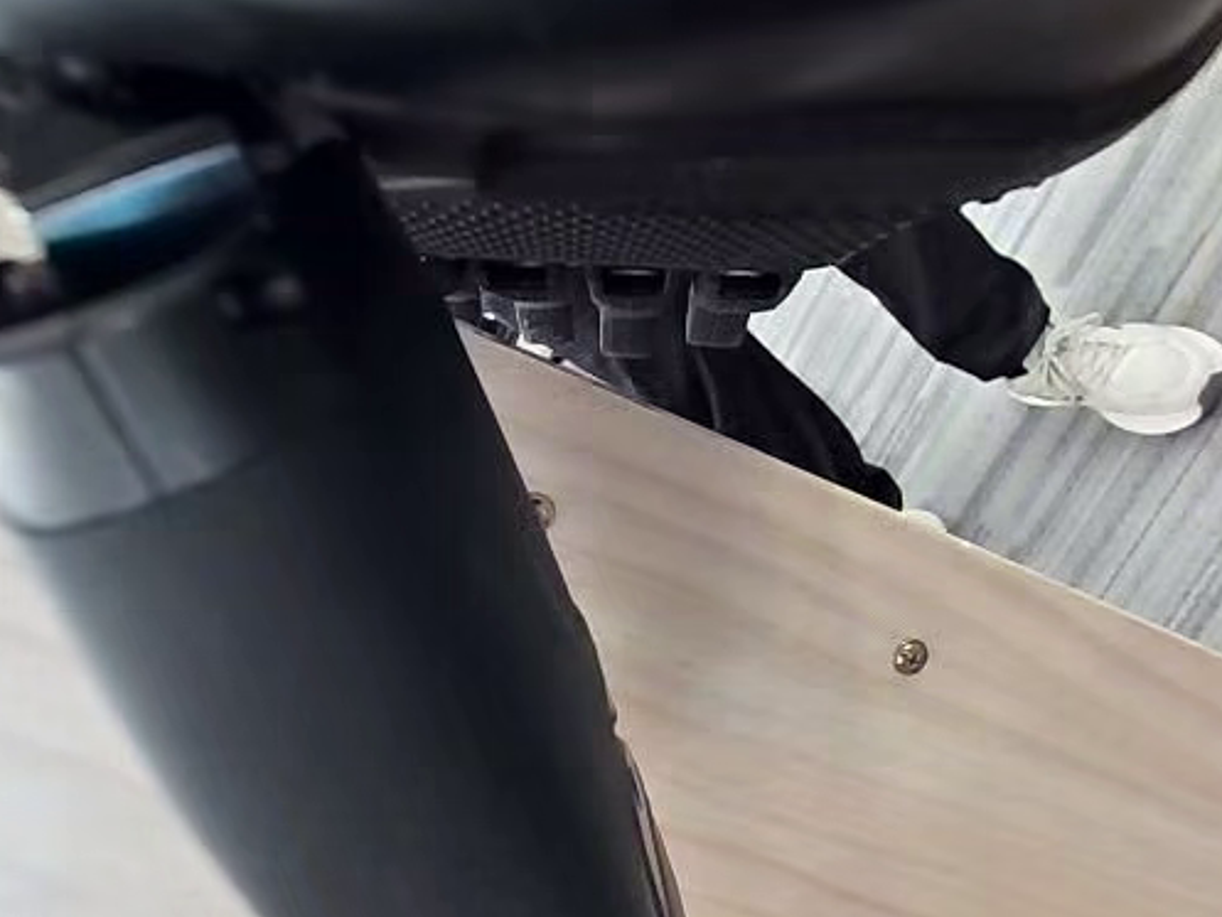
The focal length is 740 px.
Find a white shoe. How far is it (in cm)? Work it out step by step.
Position in the image: (1137, 367)
Opposite edges: (1106, 421), (1134, 322)
Apparent span = √((1134 − 1106)² + (421 − 322)²) = 103 px
Physical span ≈ 12.2 cm
Distance = focal length × physical span / apparent span = 740 × 12.2 / 103 = 87.7 cm
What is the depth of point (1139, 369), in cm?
86.9
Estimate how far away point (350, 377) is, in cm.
5.4
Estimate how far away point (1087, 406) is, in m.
0.933
